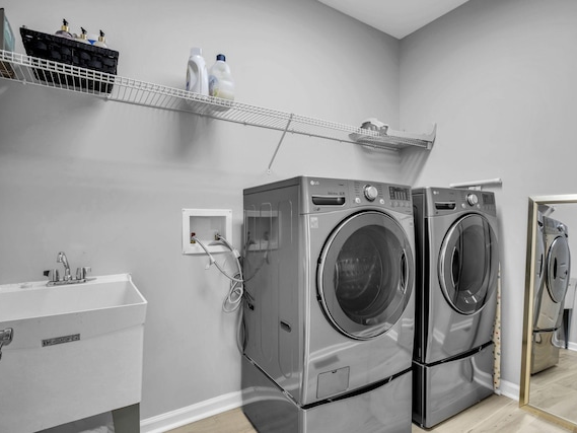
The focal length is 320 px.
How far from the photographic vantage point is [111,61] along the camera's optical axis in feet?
4.62

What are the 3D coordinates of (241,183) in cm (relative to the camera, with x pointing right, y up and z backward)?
(-29, 21, -205)

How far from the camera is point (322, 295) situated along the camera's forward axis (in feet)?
4.65

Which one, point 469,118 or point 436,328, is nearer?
point 436,328

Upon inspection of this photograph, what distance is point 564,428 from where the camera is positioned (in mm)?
1724

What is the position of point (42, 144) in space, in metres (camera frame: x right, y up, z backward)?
(-1.14, 0.33, -1.55)

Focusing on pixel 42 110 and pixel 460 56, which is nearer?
pixel 42 110

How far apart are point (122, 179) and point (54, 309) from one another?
67 centimetres

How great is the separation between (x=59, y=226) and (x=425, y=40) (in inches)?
114

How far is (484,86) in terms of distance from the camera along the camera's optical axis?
2234mm

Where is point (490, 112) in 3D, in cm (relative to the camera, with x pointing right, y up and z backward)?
(141, 73, -220)

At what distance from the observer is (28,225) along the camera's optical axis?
1.52 meters

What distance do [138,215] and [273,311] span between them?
2.87 feet

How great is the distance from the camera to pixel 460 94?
2377mm

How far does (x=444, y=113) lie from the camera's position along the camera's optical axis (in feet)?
8.15

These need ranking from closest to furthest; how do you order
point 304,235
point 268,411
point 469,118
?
point 304,235 → point 268,411 → point 469,118

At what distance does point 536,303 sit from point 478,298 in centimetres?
36

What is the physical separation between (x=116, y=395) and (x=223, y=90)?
1436 mm

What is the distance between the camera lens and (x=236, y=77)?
2050 mm

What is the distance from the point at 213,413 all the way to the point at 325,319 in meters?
1.07

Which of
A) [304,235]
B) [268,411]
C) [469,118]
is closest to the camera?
[304,235]

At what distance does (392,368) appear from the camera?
163 cm
